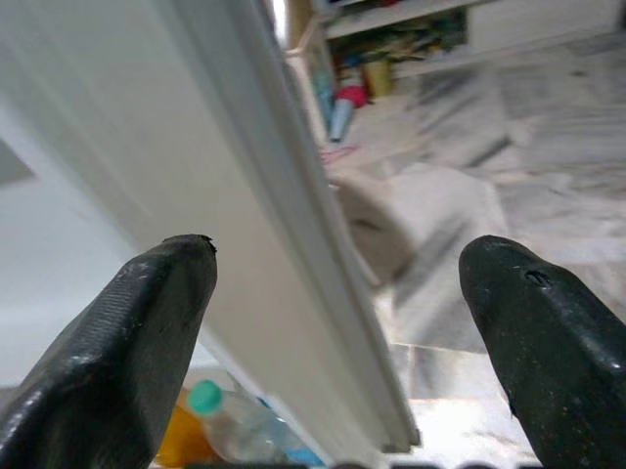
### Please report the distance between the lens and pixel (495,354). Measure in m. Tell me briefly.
I'd say 0.09 m.

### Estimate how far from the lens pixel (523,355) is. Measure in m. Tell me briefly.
Looks like 0.07 m.

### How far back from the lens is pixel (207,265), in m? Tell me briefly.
Roughly 0.10 m.

